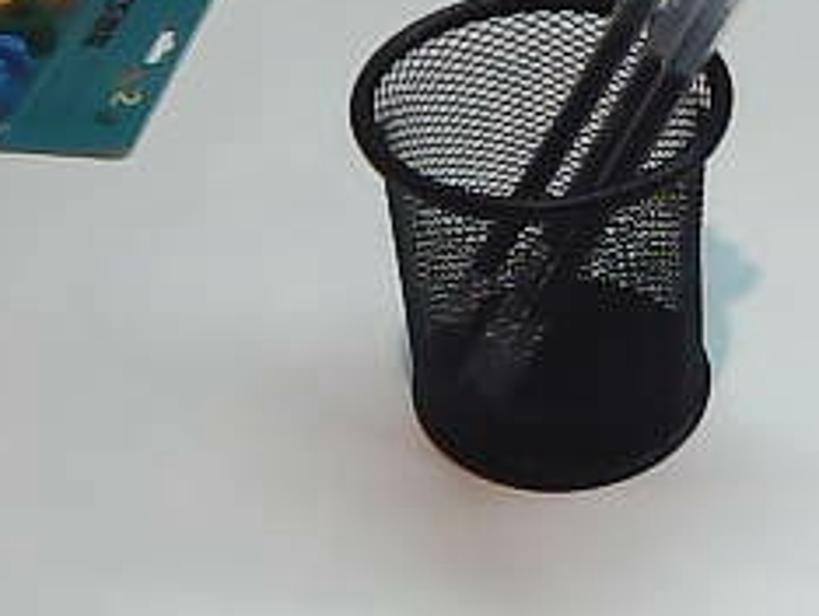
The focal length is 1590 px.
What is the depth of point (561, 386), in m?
0.401
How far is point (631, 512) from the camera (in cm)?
41.6
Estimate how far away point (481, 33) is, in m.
0.409
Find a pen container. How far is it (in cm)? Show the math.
Pixel: (547, 285)
Endpoints: (393, 239), (698, 239)
Size in the image = 698 - 393 = 305 px
Physical size: about 7.4 cm
Depth = focal length * physical size / size in the image = 1590 * 7.4 / 305 = 38.6 cm
